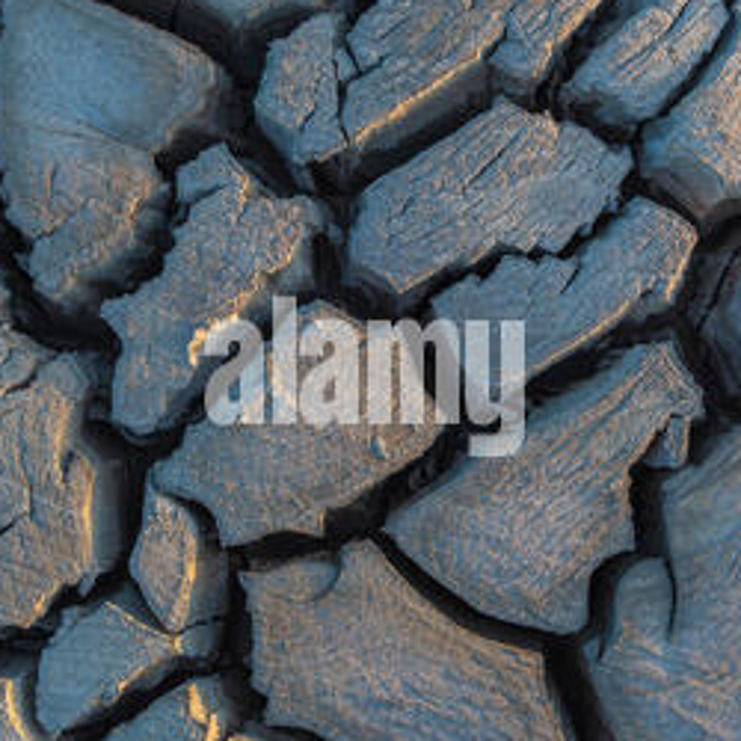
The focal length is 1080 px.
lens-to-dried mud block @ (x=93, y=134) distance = 52.2 cm
